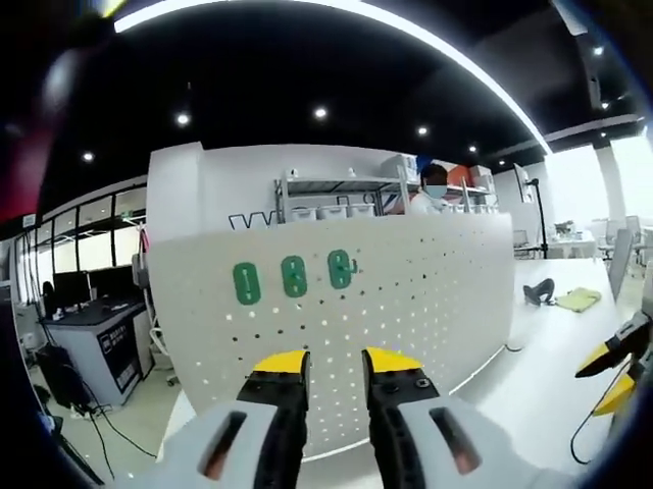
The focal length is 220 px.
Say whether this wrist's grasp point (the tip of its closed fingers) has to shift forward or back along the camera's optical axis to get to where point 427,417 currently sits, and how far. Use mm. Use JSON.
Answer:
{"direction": "back", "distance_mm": 78}

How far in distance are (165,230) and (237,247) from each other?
2.417m

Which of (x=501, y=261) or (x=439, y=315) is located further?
(x=501, y=261)

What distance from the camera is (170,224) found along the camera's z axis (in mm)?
1894

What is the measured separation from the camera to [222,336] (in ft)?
0.651

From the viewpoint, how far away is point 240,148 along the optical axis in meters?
2.479

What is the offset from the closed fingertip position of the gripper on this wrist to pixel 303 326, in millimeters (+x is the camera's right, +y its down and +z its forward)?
(-29, 37, 107)

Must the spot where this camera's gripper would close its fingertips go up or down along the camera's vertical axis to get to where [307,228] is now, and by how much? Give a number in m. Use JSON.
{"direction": "up", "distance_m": 0.073}

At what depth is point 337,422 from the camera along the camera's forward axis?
0.795 ft

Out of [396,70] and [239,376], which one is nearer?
[239,376]

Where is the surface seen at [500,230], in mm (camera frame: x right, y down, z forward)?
(394, -44, 390)

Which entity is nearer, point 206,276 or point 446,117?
point 206,276

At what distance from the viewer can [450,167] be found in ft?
13.058

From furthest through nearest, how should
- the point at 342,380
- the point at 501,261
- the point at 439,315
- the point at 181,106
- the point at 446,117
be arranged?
the point at 446,117 → the point at 181,106 → the point at 501,261 → the point at 439,315 → the point at 342,380

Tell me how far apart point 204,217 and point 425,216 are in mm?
2629

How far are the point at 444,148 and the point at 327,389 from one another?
4.484 metres

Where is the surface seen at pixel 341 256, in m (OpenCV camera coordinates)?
(0.011, 0.008, 0.246)

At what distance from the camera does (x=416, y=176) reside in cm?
286.2

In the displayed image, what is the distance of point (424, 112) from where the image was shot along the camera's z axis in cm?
256.5

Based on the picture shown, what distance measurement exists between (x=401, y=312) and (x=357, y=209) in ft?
6.996

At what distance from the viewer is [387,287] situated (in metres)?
0.268

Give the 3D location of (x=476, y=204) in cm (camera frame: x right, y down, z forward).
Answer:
(315.6, -98.6, 385.2)

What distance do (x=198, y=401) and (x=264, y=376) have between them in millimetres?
221

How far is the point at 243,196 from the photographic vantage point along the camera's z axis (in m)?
2.475

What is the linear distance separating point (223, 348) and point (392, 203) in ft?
10.835

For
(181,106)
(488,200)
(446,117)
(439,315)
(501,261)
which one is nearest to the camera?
(439,315)

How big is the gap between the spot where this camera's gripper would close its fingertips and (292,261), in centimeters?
11.6
